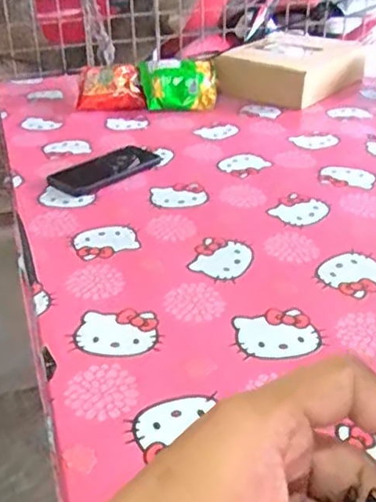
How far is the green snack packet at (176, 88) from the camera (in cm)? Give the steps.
Opposite edges: (140, 85), (216, 83)
Physical size ~ 14.4 cm
Size in pixels = sqrt((216 - 140)**2 + (85 - 83)**2) = 76 px
Focal length ~ 630 px
Depth = focal length * physical size / size in pixels = 630 * 14.4 / 76 = 119.4 cm
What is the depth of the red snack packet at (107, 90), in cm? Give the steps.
Opposite edges: (76, 101), (145, 101)
Physical size ~ 13.1 cm
Size in pixels = 145 - 76 = 69 px
Depth = focal length * physical size / size in pixels = 630 * 13.1 / 69 = 119.6 cm
